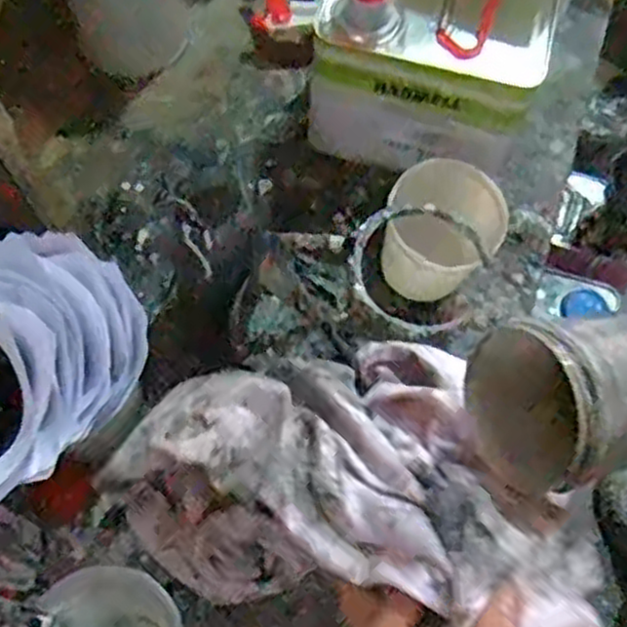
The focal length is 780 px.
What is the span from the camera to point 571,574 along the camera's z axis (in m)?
0.416

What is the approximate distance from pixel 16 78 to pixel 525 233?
46.6cm

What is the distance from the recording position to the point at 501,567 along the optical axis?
376 mm

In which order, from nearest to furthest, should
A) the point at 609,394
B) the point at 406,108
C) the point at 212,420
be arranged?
the point at 609,394, the point at 212,420, the point at 406,108

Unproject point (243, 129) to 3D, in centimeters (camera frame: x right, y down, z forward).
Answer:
(-6.5, -17.0, 72.1)

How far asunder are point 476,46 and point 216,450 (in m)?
0.350

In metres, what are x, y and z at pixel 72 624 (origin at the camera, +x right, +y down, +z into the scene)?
(-0.165, 0.213, 0.525)

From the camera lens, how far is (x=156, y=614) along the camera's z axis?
1.787 feet

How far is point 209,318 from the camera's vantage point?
669 millimetres

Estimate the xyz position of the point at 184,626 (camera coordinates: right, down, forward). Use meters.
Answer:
(-0.092, 0.224, 0.549)

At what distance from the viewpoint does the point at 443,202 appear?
0.628 meters

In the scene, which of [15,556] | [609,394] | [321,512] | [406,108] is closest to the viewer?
[609,394]

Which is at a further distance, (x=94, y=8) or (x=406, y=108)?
(x=94, y=8)

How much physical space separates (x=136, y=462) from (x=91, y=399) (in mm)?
68

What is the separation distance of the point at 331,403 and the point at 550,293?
43.7 cm

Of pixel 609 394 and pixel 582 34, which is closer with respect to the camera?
pixel 609 394

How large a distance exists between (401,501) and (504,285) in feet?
1.044

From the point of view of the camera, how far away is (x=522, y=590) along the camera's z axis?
15.31 inches

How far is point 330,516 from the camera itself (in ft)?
1.428

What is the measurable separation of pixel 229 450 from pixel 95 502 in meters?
0.164

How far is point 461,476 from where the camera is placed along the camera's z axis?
426mm

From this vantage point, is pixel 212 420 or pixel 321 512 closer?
pixel 321 512

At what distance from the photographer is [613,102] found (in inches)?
49.05
